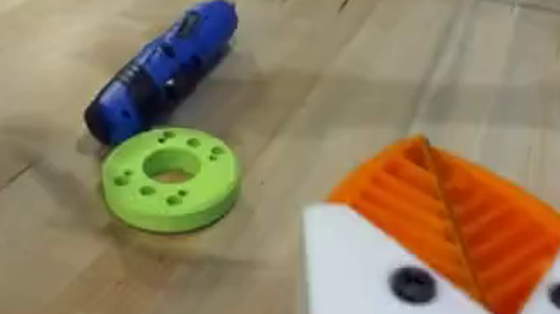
distance camera pixel 393,16
[centimetres]
=> 66.8 centimeters
Which of pixel 552,188 or pixel 477,45 is the shorter distance from the camera?
=> Pixel 552,188
Where along the depth axis is pixel 248,222, counting from the camera, in centimetres?
=> 40.2 centimeters
What is the depth value of pixel 260,151, in centimetres?
=> 46.1 centimeters
is pixel 521,115 nearer to camera compared to pixel 26,275
=> Nope
Give me the direct distance from pixel 521,115 to pixel 248,222. [centimetres]
=> 27.0 centimeters
